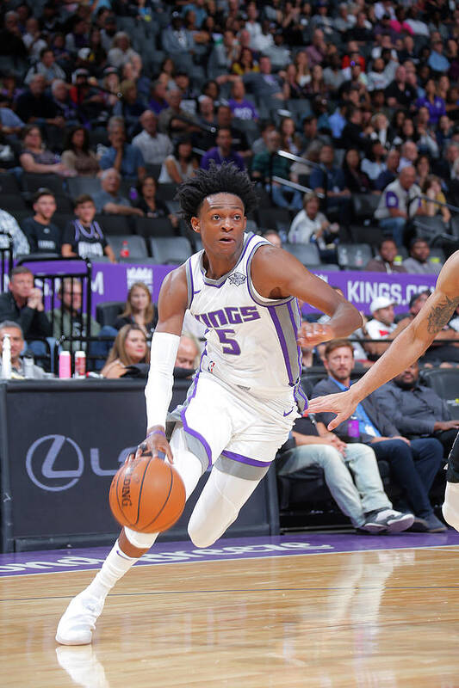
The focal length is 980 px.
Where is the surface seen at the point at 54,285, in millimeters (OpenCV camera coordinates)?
(-1607, -542, 8977)

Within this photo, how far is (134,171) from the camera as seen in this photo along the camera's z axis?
12.6m

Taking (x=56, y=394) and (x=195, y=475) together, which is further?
(x=56, y=394)

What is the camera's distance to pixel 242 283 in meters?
4.09

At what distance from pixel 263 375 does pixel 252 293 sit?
38cm

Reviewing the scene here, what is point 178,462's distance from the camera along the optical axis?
12.8 feet

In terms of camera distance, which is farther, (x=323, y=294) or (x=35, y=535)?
(x=35, y=535)

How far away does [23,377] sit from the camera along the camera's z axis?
22.9ft

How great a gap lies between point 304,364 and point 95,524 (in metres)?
2.66

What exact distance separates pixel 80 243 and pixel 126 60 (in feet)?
16.8

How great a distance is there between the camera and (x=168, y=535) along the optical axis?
696 centimetres

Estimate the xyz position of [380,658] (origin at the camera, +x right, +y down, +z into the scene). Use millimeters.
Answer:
(526, 1098, 3406)

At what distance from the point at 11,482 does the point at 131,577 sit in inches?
47.7

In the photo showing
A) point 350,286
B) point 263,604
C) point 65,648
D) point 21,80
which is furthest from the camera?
point 21,80

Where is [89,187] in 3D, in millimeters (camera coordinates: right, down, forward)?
(-1661, -1871, 11625)

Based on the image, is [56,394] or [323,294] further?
[56,394]

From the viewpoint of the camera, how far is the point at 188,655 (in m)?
3.52

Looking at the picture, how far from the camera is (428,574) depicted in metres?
5.56

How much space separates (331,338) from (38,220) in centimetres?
687

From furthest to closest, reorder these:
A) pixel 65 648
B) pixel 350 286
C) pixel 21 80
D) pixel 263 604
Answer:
pixel 21 80
pixel 350 286
pixel 263 604
pixel 65 648

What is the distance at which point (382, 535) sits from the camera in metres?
7.46

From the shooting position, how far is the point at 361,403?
8008mm

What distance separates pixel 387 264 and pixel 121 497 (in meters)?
8.67
